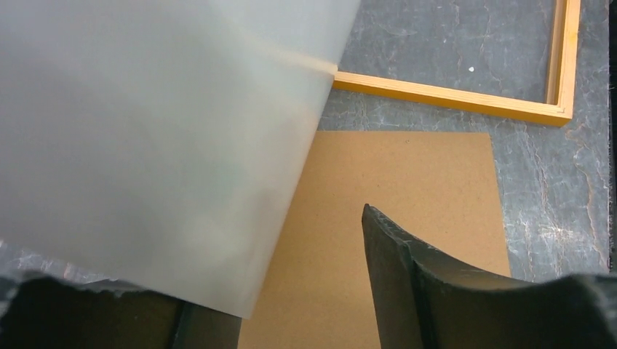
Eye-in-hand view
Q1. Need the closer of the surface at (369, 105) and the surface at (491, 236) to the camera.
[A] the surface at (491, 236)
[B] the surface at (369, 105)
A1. A

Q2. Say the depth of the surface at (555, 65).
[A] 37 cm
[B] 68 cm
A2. A

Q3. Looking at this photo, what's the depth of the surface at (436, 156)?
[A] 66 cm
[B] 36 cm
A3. B

